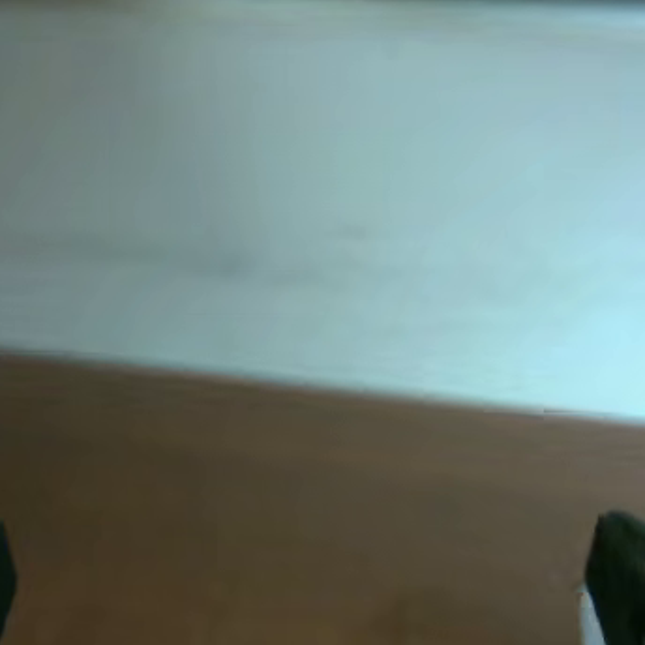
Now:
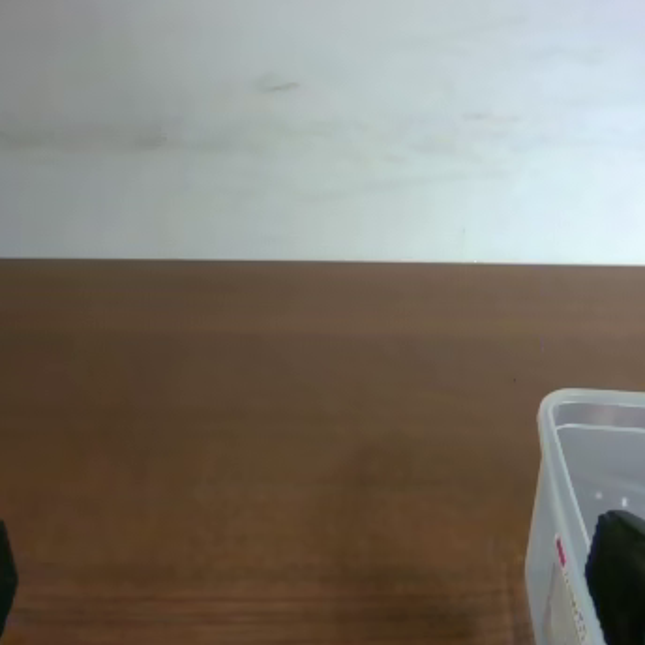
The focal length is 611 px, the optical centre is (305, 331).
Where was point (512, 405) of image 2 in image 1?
[561, 566]
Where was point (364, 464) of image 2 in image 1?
[410, 612]
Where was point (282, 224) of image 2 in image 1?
[343, 352]
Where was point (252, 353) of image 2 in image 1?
[306, 481]
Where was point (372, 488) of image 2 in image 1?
[416, 640]
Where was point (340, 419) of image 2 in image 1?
[388, 560]
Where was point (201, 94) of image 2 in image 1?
[281, 230]
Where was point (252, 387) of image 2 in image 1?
[304, 516]
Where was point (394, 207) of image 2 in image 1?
[452, 346]
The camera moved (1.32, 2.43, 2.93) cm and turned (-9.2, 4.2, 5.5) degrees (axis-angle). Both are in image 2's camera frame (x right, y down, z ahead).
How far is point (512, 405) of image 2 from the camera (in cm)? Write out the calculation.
Match in image 1: (561, 566)
Lens distortion: small
Corrected for the turn = (561, 566) rotated by (9.2, -4.2, -5.5) degrees = (515, 433)
Disparity in y = 433 - 405 = 28 px
Pixels from centre = 433 - 331 = 102 px
Depth = (focal length × move down - pixels from centre × move ahead) / disparity = (611 × 2.43 - 102 × 2.93) / 28 = (1484.73 - 298.86) / 28 = 1185.87 / 28 = 42.4 cm
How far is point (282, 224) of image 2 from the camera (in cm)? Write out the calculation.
Match in image 1: (343, 352)
Lens distortion: small
Corrected for the turn = (343, 352) rotated by (9.2, -4.2, -5.5) degrees = (295, 252)
Disparity in y = 252 - 224 = 28 px
Pixels from centre = 252 - 331 = -79 px
Depth = (focal length × move down - pixels from centre × move ahead) / disparity = (611 × 2.43 - (-79) × 2.93) / 28 = (1484.73 - (-231.47)) / 28 = 1716.2 / 28 = 61.3 cm
